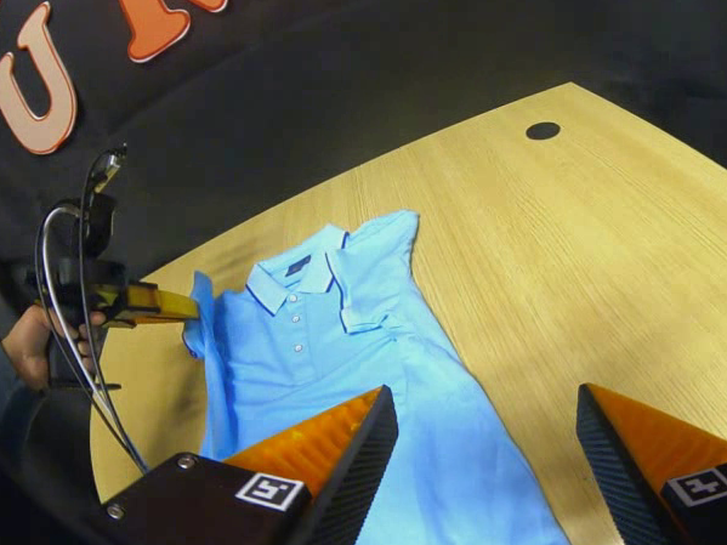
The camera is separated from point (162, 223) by 27.4 inches.
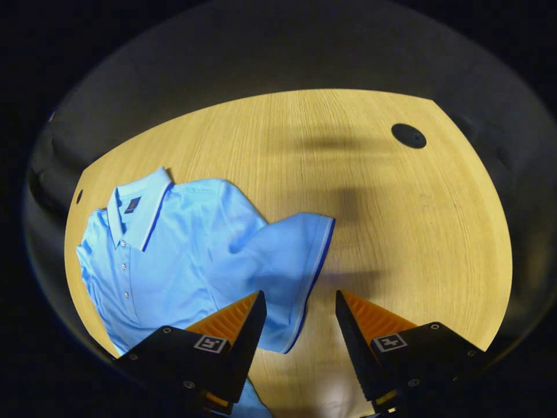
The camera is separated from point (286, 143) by 8.5 inches.
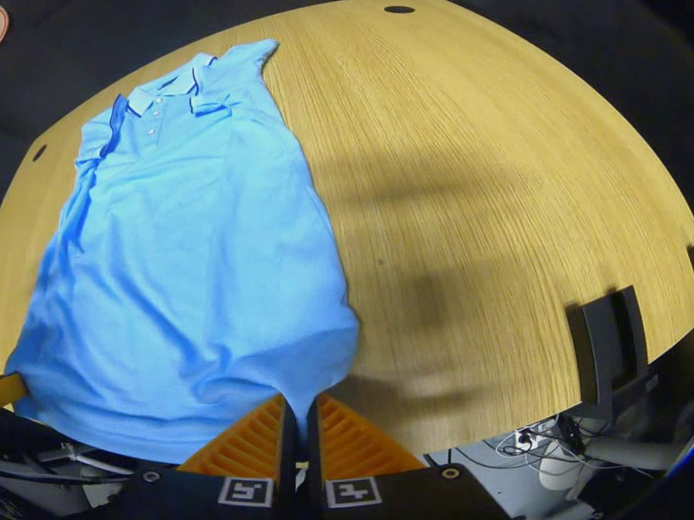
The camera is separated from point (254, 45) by 13.3 inches.
